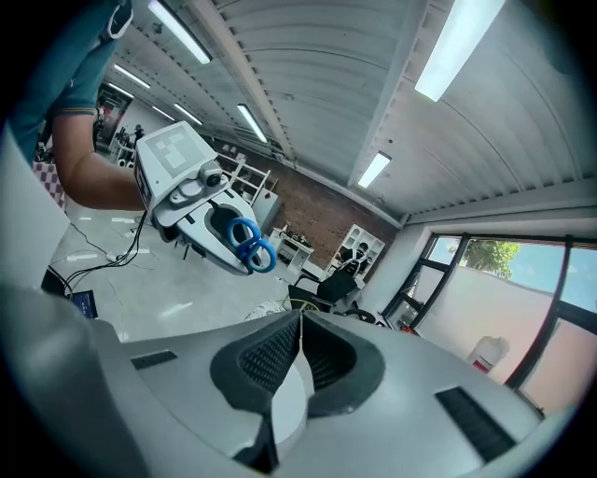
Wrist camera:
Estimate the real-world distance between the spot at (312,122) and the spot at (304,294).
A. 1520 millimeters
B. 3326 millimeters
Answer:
B
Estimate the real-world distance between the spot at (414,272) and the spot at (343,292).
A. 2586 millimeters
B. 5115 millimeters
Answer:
A
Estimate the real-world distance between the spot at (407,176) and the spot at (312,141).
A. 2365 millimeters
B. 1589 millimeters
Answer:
A
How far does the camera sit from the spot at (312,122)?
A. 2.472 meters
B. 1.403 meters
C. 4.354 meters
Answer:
A
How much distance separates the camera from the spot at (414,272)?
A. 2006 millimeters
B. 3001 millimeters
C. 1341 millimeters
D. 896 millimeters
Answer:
B
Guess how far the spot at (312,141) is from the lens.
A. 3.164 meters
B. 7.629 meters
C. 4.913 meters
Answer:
A
